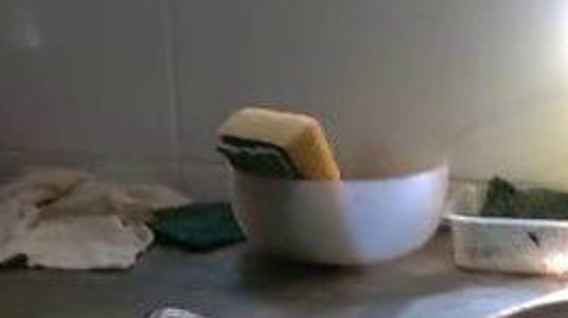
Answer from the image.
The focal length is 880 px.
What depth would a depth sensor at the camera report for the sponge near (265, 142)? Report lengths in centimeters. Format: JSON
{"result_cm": 48.5}
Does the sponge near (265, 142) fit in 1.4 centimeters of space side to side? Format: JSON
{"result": false}
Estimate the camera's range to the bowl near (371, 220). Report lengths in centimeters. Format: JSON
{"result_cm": 49.4}
